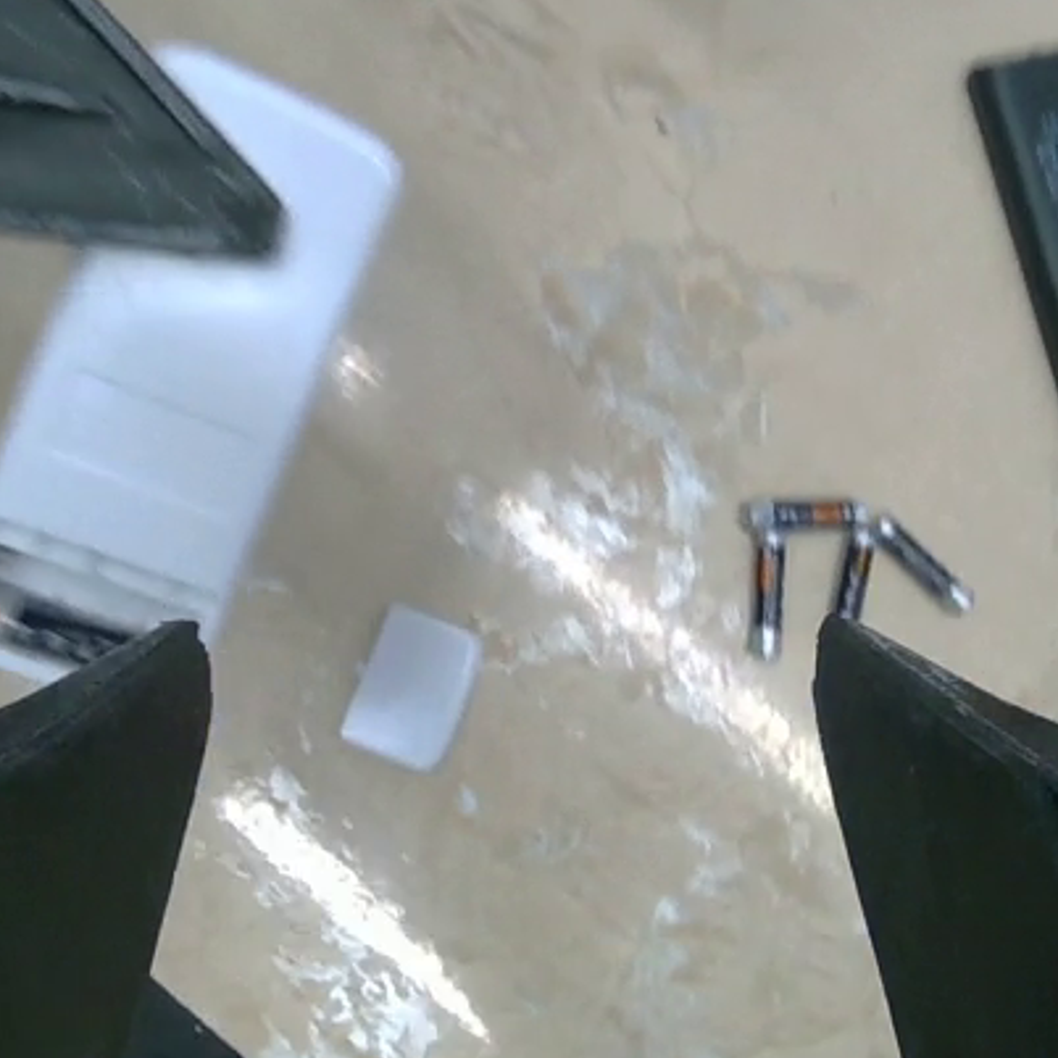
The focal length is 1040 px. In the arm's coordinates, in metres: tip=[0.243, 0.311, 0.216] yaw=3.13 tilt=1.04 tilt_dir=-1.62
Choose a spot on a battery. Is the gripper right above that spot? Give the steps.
Battery: pixel (896, 540)
Where the gripper would land: (477, 670)
Gap right in the picture ~ 0.144 m
Gap up in the picture ~ 0.045 m
Picture right, in the arm's axes = (cos(yaw), sin(yaw)) = (cos(3.13), sin(3.13)) = (-1.000, 0.012)
Picture up, in the arm's axes = (-sin(yaw), cos(yaw)) = (-0.012, -1.000)
Move = gap right * picture right + gap up * picture up = 0.144 * (-1.000, 0.012) + 0.045 * (-0.012, -1.000) = (-0.145, -0.043) m
Target = tip + move = (0.243, 0.311) + (-0.145, -0.043) = (0.098, 0.268) m
Length of the move = sqrt((-0.145)**2 + (-0.043)**2) = 0.151 m
Lined up (within 0.02 m)? 0.151 >= 0.02, so no
